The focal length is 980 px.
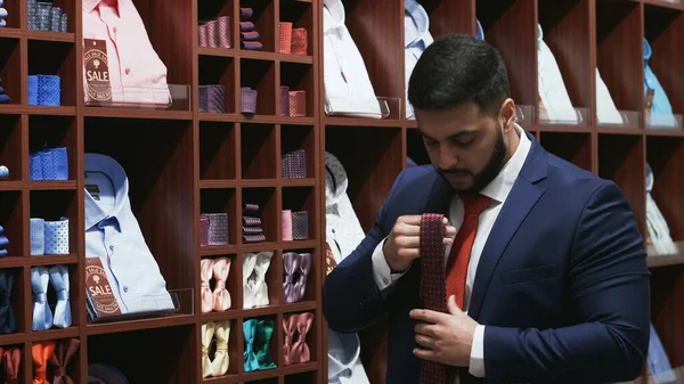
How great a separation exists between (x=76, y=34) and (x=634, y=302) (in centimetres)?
177

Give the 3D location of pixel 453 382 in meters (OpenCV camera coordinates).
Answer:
(0.23, 0.39, 2.00)

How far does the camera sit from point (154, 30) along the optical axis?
3.26m

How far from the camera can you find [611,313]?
1869 mm

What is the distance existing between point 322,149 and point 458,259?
141cm

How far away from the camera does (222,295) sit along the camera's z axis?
10.5 feet

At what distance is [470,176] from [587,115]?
100 inches

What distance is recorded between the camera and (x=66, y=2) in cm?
290

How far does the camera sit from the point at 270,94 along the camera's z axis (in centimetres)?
333

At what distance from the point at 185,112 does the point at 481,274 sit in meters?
1.41

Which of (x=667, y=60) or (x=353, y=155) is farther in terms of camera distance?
(x=667, y=60)

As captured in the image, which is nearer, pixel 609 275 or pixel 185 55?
pixel 609 275

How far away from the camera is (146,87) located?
3.07m

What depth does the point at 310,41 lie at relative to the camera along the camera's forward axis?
135 inches

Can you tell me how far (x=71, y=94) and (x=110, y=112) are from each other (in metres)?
0.12

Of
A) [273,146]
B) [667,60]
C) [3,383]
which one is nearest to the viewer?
[3,383]

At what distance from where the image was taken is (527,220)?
1.98 metres

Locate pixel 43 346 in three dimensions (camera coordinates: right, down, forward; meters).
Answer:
(-0.85, 0.44, 2.80)

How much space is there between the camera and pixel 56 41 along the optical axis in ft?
9.30

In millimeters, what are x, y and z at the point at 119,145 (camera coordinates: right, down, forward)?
(-768, -161, 3395)

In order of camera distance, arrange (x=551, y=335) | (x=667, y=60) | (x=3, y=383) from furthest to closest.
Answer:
(x=667, y=60) → (x=3, y=383) → (x=551, y=335)

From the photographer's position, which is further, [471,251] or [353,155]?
[353,155]

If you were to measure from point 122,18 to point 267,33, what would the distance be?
19.8 inches
